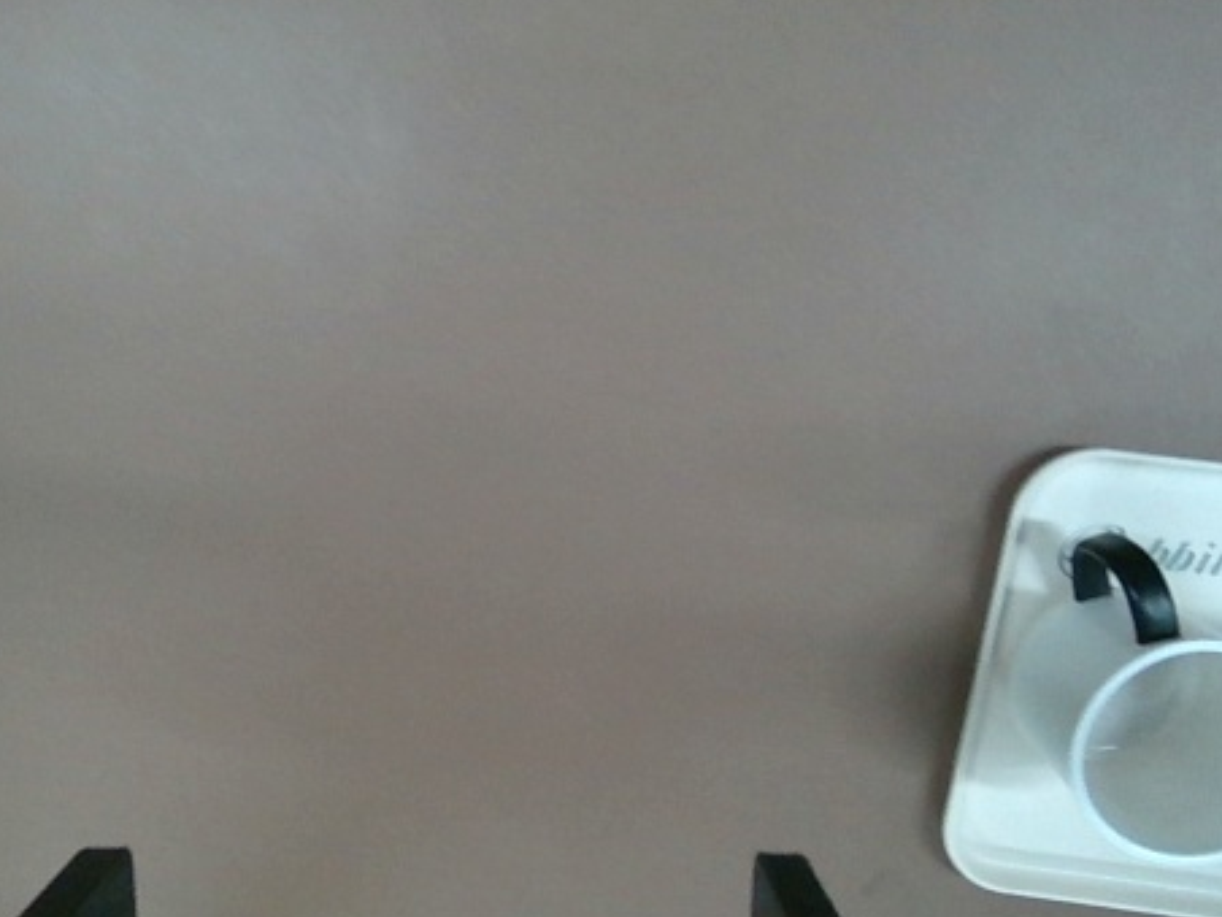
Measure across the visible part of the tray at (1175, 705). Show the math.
Actual size ≈ 21.9 cm
Opposite edges: (1150, 910), (1206, 464)
Size in pixels = √((1206 - 1150)² + (910 - 464)²) = 450 px
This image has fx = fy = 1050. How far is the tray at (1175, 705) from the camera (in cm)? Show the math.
Depth = focal length · actual size / size in pixels = 1050 · 21.9 / 450 = 51.1 cm
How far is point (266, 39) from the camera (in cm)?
46.7
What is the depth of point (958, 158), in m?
0.450
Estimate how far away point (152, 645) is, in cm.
53.5
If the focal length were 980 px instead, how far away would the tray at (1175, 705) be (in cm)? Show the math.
Depth = focal length · actual size / size in pixels = 980 · 21.9 / 450 = 47.7 cm
